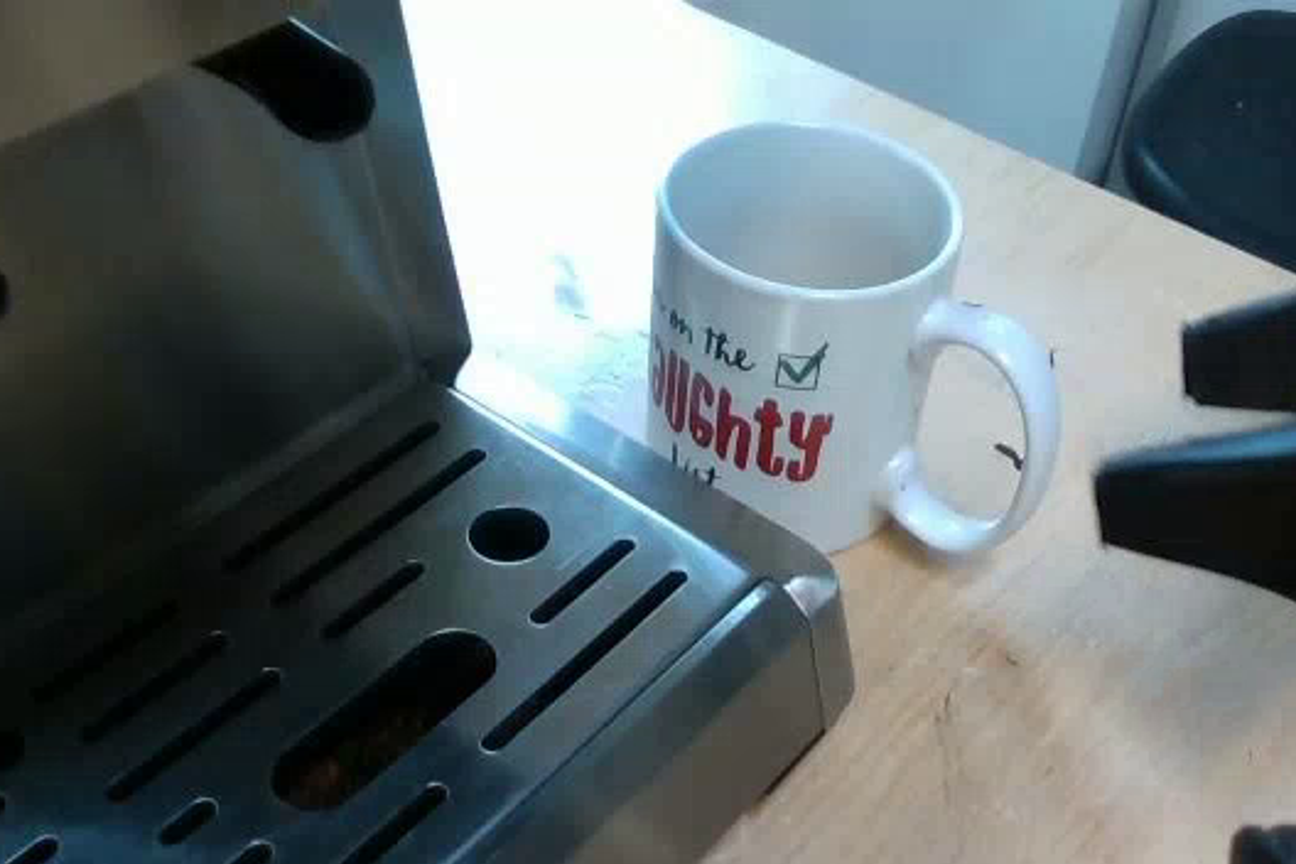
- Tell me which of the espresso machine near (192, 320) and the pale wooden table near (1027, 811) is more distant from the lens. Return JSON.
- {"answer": "pale wooden table"}
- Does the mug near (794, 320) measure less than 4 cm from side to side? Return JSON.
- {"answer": false}
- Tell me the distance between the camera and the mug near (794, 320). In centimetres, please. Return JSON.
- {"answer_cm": 36.4}
